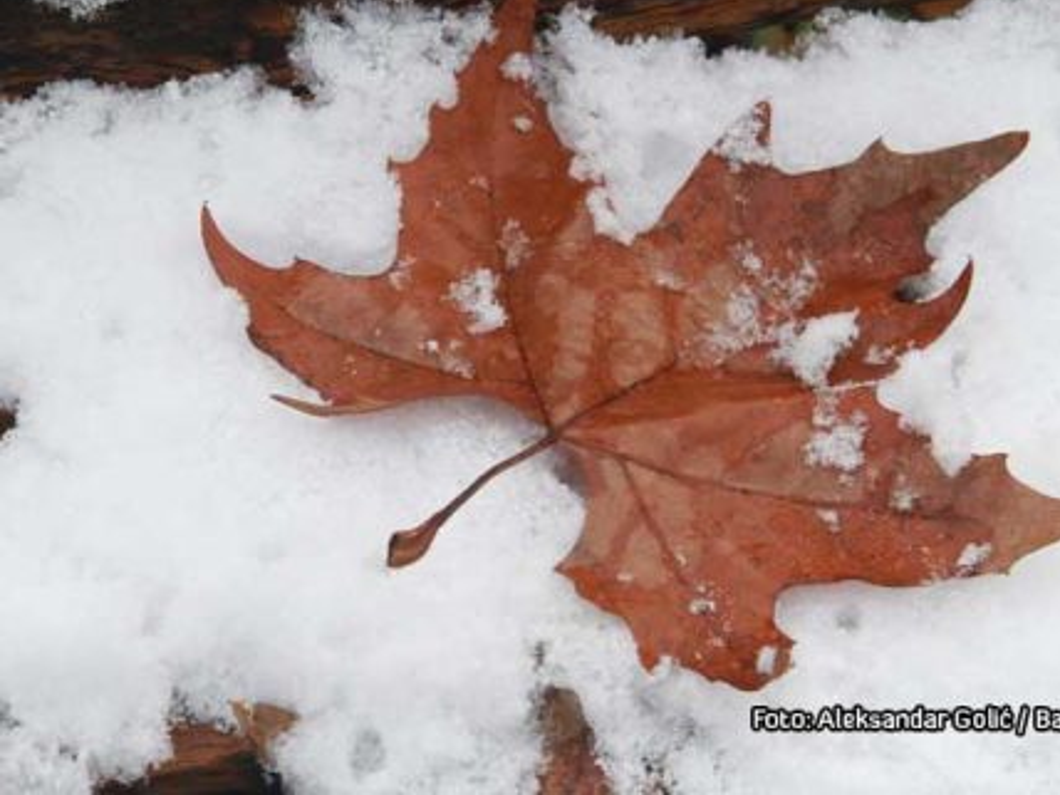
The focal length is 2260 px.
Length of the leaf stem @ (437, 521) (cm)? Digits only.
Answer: 4.2
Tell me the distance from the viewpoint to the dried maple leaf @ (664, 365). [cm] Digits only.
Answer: 44.1
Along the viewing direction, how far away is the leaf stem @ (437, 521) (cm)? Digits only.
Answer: 44.0
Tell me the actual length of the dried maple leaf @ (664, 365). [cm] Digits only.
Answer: 17.8
